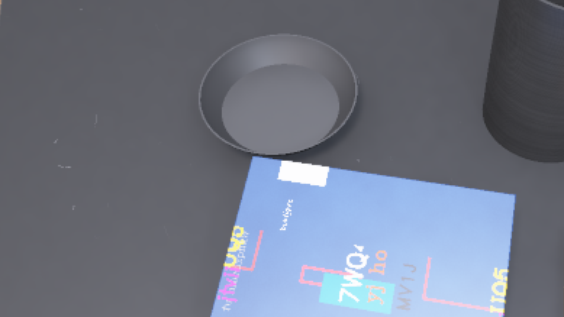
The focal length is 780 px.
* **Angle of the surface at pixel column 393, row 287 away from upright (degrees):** 78 deg
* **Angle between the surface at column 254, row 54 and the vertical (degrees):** 34 deg
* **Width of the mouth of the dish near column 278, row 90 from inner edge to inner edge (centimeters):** 10.6 cm
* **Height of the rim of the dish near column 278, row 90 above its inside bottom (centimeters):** 1.8 cm
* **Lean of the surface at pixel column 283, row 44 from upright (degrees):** 32 deg
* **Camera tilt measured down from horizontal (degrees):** 54 deg
